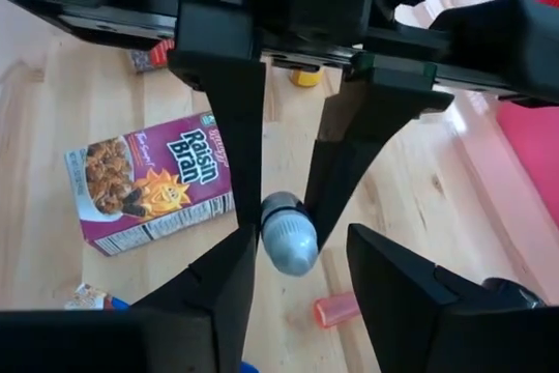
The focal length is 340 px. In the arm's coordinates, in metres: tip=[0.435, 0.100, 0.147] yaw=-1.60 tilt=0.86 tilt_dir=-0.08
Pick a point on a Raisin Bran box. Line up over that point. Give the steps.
Raisin Bran box: at (149, 181)
Where the gripper would land: (309, 242)
Error right in the image ~ -0.094 m
Error up in the image ~ 0.078 m
Image right, in the arm's axes = (cos(yaw), sin(yaw)) = (cos(-1.60), sin(-1.60)) = (-0.029, -1.000)
Image up, in the arm's axes = (-sin(yaw), cos(yaw)) = (1.000, -0.029)
Move = error right * image right + error up * image up = -0.094 * (-0.029, -1.000) + 0.078 * (1.000, -0.029) = (0.081, 0.092) m
Target = tip + move = (0.435, 0.100) + (0.081, 0.092) = (0.516, 0.192) m
Length of the move = sqrt(0.081**2 + 0.092**2) = 0.123 m
Lined up before moving (within 0.02 m)? 0.123 >= 0.02, so no
